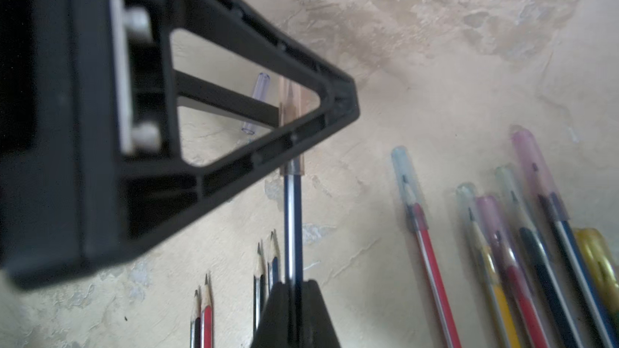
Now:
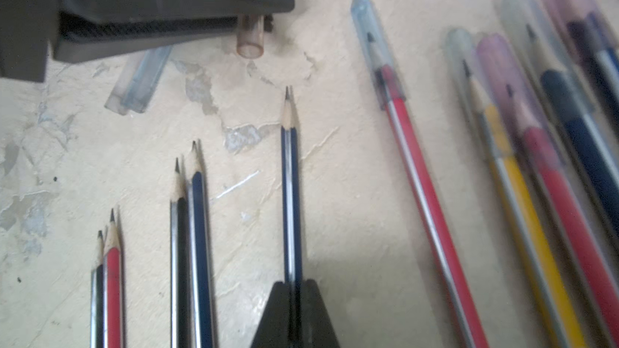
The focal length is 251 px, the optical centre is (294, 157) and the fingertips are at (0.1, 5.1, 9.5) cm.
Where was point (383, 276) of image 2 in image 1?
out of view
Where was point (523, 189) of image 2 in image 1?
[505, 308]
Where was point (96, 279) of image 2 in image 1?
[194, 329]
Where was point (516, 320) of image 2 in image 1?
out of view
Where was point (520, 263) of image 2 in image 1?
out of view
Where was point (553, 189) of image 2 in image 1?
[525, 311]
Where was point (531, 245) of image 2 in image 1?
[510, 347]
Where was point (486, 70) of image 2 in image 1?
[483, 218]
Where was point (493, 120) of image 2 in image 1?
[487, 256]
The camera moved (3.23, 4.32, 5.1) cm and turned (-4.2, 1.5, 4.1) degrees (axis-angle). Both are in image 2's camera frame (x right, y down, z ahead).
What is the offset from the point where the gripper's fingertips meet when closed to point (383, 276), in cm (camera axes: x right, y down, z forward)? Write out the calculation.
Same point in image 1: out of view, so can't triangulate
Estimated depth ≈ 9.3 cm
Right of the camera ≈ 3.3 cm
Down from the camera ≈ 4.1 cm
Offset = (right, down, depth) - fingertips = (3.3, 4.1, 9.3) - (0.1, 5.1, 9.5) = (3.2, -1.0, -0.2) cm
Between the fingers? maybe
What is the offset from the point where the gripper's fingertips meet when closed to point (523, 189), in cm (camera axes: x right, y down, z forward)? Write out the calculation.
Same point in image 1: (505, 308)
Lens distortion: small, but non-square pixels can throw off triangulation
Estimated depth ≈ 8.1 cm
Right of the camera = (x - centre x) * depth / focal length = (523 - 294) * 8.1 / 251 = 7.4 cm
Down from the camera = (y - centre y) * depth / focal length = (189 - 157) * 8.1 / 251 = 1.0 cm
Offset = (right, down, depth) - fingertips = (7.4, 1.0, 8.1) - (0.1, 5.1, 9.5) = (7.3, -4.1, -1.4) cm
Between the fingers? no
